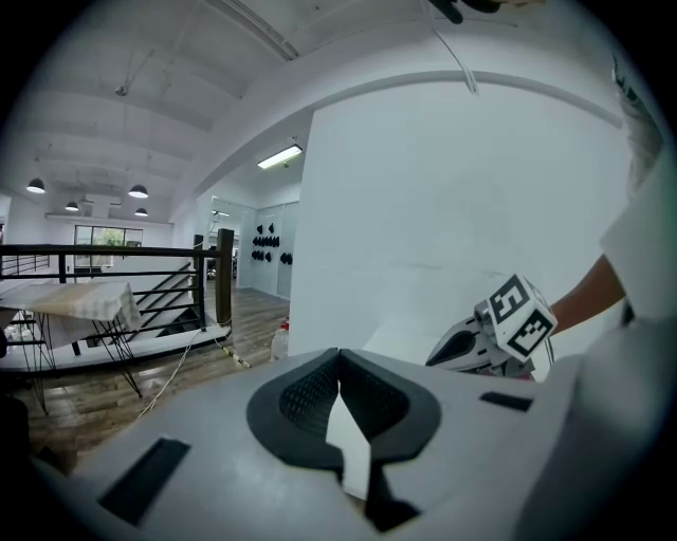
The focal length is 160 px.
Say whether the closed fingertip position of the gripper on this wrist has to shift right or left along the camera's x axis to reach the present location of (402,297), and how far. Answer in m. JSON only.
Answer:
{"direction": "right", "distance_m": 0.268}

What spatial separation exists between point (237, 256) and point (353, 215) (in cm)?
458.2

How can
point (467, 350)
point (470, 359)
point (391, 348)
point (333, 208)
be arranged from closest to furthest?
point (470, 359) → point (467, 350) → point (391, 348) → point (333, 208)

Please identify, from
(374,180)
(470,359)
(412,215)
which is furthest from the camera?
(374,180)

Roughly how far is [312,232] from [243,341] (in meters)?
1.67

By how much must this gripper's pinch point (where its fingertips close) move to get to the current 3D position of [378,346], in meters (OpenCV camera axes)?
(0.130, 0.214, 0.411)

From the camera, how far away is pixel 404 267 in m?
0.66

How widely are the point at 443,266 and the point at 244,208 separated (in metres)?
5.02

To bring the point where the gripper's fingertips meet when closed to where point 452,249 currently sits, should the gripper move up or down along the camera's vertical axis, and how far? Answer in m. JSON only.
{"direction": "up", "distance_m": 0.135}

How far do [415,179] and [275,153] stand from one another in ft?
10.28

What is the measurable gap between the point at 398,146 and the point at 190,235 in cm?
461.4

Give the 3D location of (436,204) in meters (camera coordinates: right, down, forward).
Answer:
(0.411, -0.278, 0.585)

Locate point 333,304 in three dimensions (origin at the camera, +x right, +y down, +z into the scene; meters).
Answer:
(-0.027, 0.181, 0.820)

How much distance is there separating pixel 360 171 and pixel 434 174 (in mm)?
360

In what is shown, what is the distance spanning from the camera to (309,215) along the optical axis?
0.89 m

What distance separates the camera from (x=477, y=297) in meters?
0.52

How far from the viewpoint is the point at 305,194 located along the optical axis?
35.71 inches

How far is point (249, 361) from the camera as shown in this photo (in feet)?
4.42

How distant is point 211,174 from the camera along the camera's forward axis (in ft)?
6.01

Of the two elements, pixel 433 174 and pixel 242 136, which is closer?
pixel 433 174

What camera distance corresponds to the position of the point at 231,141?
4.924 ft

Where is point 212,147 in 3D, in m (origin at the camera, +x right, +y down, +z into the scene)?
(-2.228, -2.168, 1.942)

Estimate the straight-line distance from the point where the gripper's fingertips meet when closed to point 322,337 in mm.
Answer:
821

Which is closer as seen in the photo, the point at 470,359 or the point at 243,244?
the point at 470,359

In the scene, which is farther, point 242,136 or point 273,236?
point 273,236

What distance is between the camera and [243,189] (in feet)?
12.64

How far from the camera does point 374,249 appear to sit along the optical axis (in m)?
0.72
